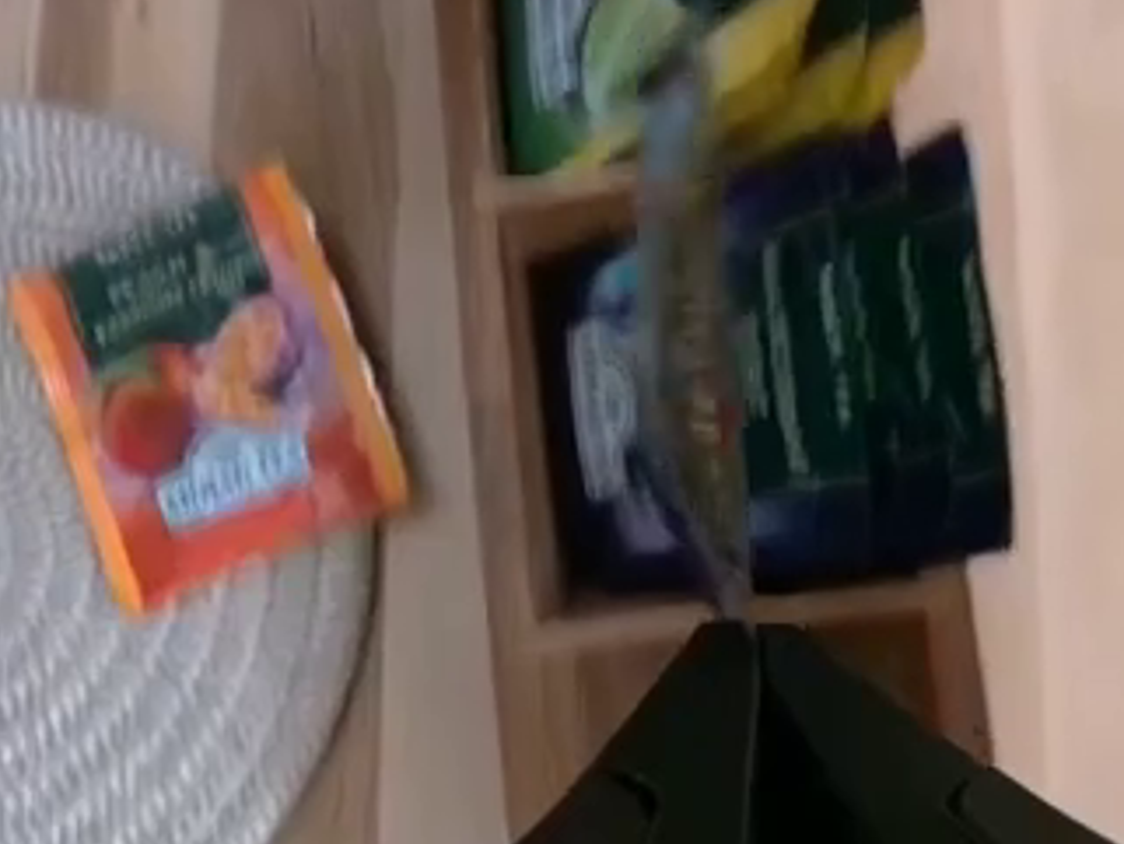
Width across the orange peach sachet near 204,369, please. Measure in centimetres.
7

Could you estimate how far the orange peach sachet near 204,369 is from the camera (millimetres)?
236

